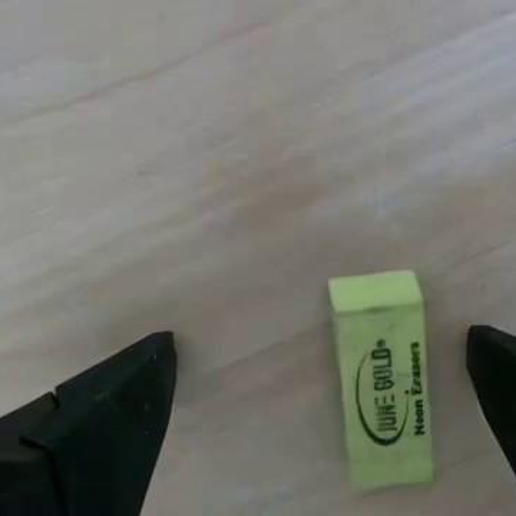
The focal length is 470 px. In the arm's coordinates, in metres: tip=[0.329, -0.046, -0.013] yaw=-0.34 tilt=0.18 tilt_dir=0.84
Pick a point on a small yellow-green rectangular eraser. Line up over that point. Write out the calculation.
Small yellow-green rectangular eraser: at (384, 376)
Spot straight below the gripper: (317, 343)
Offset right in the picture ≈ 0.014 m
Offset up in the picture ≈ -0.006 m
Picture right, in the arm's axes = (cos(yaw), sin(yaw)) = (cos(-0.34), sin(-0.34)) = (0.943, -0.333)
Picture up, in the arm's axes = (-sin(yaw), cos(yaw)) = (0.333, 0.943)
Move = offset right * picture right + offset up * picture up = 0.014 * (0.943, -0.333) + (-0.006) * (0.333, 0.943) = (0.011, -0.010) m
Goal = tip + move = (0.329, -0.046) + (0.011, -0.010) = (0.340, -0.056) m
Length of the move = sqrt(0.011^2 + (-0.010)^2) = 0.015 m
Lined up to begin with (within 0.02 m)? 0.015 < 0.02, so yes
